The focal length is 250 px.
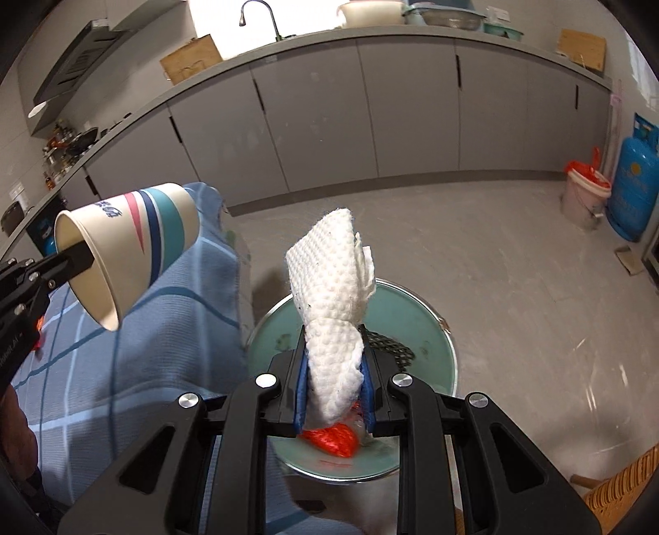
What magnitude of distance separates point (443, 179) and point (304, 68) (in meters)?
0.817

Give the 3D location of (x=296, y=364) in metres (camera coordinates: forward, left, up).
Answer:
(0.087, 0.012, -0.034)

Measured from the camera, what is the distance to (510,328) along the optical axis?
0.586 metres

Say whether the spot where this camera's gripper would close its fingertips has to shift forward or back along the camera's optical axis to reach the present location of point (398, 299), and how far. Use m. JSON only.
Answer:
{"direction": "forward", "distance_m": 0.142}

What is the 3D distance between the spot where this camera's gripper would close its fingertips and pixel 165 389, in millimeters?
120

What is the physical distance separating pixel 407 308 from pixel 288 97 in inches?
38.08

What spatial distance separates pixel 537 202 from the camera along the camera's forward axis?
914mm

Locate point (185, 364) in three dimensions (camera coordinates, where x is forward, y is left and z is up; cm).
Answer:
(15.6, 10.7, -6.9)

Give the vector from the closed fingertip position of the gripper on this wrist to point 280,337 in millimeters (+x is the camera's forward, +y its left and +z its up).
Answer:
(171, 61, -46)

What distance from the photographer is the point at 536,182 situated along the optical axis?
1.023m

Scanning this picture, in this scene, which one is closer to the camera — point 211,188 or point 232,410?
point 232,410

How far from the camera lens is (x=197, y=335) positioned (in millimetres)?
188

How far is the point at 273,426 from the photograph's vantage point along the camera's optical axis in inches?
2.46

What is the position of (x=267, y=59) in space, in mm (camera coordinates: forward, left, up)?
(711, 245, 821)

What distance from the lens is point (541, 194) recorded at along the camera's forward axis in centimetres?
94.6

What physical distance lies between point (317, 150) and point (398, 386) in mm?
1107

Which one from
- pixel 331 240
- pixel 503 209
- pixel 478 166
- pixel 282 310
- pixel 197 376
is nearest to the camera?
pixel 331 240

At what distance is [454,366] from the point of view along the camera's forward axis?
0.653 ft

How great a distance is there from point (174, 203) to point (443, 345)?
0.253 meters

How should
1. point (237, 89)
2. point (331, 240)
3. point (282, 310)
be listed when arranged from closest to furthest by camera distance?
point (331, 240) → point (282, 310) → point (237, 89)

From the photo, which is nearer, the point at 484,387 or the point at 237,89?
the point at 484,387

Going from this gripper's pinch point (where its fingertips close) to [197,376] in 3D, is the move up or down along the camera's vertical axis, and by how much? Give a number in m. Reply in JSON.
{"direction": "down", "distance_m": 0.044}

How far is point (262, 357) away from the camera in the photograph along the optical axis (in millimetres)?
277

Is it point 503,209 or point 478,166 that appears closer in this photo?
point 503,209

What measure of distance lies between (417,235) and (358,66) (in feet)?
2.329

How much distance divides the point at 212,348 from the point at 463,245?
884 millimetres

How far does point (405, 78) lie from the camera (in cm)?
76.8
